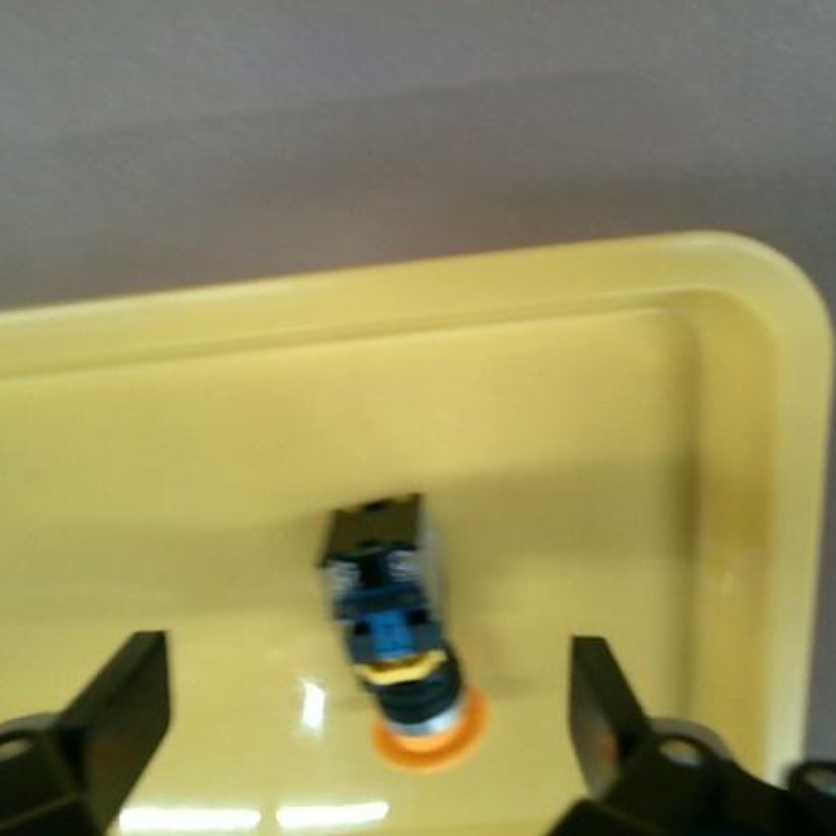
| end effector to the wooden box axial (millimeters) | Wooden box not found |
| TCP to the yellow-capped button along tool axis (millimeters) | 31 |
